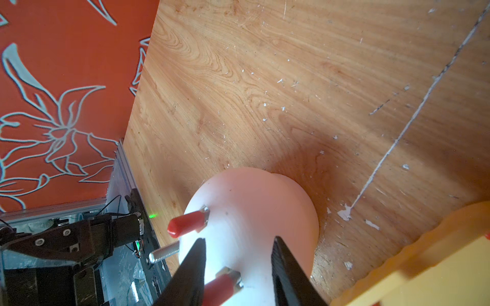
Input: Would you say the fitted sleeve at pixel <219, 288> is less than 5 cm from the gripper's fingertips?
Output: Yes
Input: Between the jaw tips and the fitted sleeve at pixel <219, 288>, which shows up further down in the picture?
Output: The fitted sleeve at pixel <219, 288>
